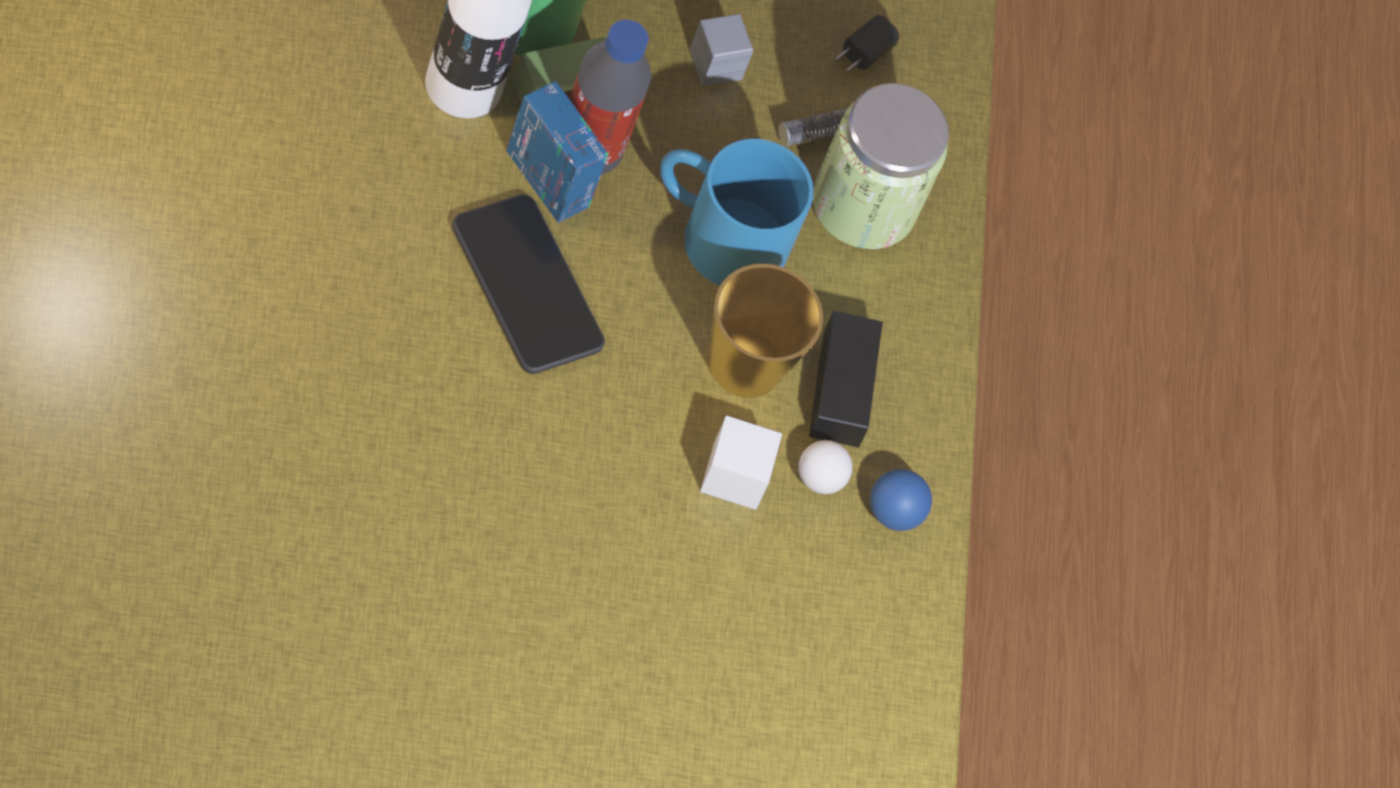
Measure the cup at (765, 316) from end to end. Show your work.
Physical span: about 9.9 cm
Endpoints: (713, 375), (800, 277)
Span in pixels = sqrt((800 - 713)^2 + (375 - 277)^2) = 131 px
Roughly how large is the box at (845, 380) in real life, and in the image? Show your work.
Physical span: about 10.0 cm
Endpoints: (837, 442), (855, 315)
Span in pixels = sqrt((855 - 837)^2 + (442 - 315)^2) = 128 px
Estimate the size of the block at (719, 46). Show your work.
Physical span: about 5.2 cm
Endpoints: (715, 18), (726, 81)
Span in pixels = sqrt((726 - 715)^2 + (81 - 18)^2) = 64 px
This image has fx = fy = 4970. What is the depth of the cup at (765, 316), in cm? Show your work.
Distance = focal length * physical span / span in pixels = 4970 * 9.9 / 131 = 375.6 cm
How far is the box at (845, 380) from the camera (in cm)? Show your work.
Distance = focal length * physical span / span in pixels = 4970 * 10.0 / 128 = 388.3 cm
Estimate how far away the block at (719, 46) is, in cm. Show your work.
Distance = focal length * physical span / span in pixels = 4970 * 5.2 / 64 = 403.8 cm
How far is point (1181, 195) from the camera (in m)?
4.830
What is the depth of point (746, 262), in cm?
375.4
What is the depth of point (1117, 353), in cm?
473.1
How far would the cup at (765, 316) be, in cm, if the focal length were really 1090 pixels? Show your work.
Distance = focal length * physical span / span in pixels = 1090 * 9.9 / 131 = 82.4 cm
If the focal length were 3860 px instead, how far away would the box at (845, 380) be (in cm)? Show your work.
Distance = focal length * physical span / span in pixels = 3860 * 10.0 / 128 = 301.6 cm
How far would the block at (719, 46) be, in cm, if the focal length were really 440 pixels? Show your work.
Distance = focal length * physical span / span in pixels = 440 * 5.2 / 64 = 35.8 cm
